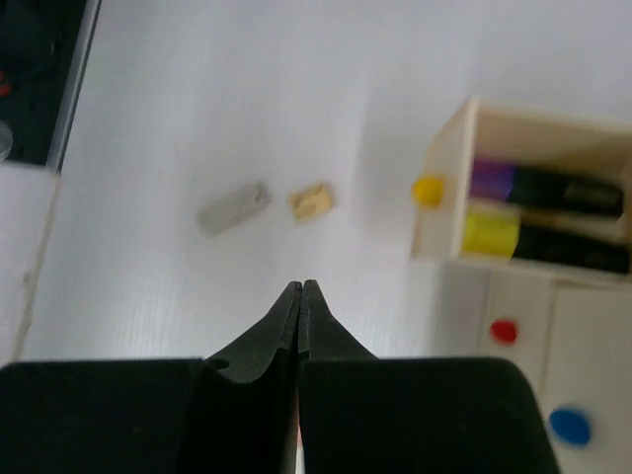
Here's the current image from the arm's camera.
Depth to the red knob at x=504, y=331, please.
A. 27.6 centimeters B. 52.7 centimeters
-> A
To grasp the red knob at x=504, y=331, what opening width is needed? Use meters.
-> 0.019 meters
